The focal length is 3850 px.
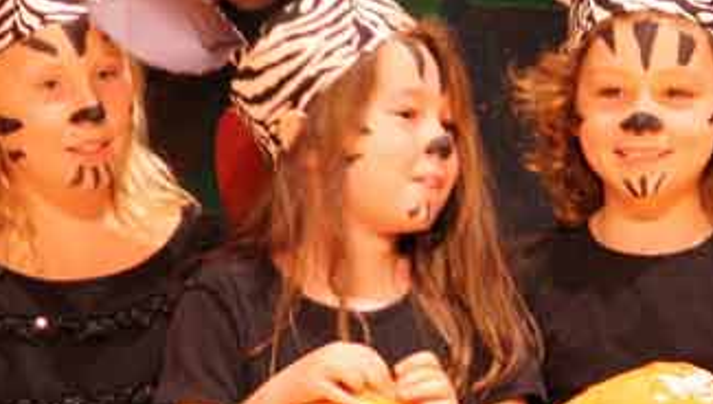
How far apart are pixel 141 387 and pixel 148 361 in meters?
0.04

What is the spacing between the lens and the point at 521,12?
6.48m

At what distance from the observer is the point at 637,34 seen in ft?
16.4

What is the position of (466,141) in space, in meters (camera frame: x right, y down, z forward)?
(0.15, -0.08, 5.10)

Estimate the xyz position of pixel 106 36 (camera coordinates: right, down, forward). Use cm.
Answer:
(-34, -22, 517)

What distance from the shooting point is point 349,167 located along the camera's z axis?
4938 mm

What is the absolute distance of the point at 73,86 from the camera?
5.11 metres

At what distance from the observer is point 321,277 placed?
16.5 ft

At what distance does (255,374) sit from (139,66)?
2.24ft

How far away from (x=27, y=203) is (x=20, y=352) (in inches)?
8.9

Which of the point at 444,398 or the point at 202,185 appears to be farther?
the point at 202,185

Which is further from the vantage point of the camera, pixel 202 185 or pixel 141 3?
pixel 202 185

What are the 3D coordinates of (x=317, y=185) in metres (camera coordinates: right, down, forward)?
(-0.05, -0.02, 4.99)

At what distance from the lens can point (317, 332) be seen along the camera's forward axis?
16.2 feet

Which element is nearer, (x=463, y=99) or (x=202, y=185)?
(x=463, y=99)

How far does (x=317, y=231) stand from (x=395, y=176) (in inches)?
6.0

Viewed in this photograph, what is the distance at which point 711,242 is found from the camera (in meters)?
5.21

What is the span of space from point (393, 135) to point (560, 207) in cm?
60

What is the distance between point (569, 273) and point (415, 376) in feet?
2.40

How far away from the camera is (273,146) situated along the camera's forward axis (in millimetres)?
5070

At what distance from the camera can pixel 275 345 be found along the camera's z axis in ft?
16.1
